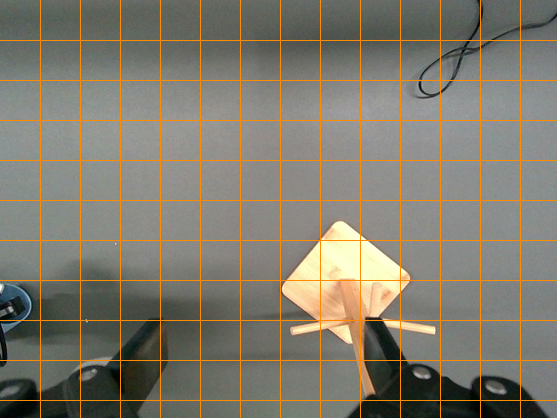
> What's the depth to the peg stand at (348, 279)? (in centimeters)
Approximately 57.2cm
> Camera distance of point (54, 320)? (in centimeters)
Approximately 62.5cm
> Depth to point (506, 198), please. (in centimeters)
Approximately 54.9cm
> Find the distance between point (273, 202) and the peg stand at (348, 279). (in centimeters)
Approximately 18.2cm
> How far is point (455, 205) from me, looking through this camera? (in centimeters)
Approximately 55.6cm
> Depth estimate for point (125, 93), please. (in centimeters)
Approximately 56.5cm
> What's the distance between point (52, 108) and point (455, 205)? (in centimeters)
Approximately 70.4cm
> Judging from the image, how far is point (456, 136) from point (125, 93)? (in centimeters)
Approximately 55.2cm
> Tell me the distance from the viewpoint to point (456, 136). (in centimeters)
Approximately 54.2cm
